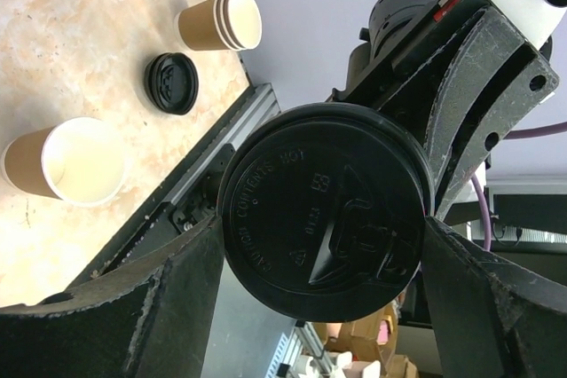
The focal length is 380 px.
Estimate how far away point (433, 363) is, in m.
4.198
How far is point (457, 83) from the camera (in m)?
0.169
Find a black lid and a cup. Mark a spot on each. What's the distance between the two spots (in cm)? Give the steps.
Black lid: at (326, 194), depth ≈ 15.0 cm
Cup: at (65, 161), depth ≈ 43.5 cm
Offset across the image ≈ 29.6 cm
Depth offset = 43.5 − 15.0 = 28.5 cm
Distance = √(offset across the image² + depth offset²) = √(29.6² + 28.5²) = 41.1 cm
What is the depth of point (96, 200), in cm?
39.5
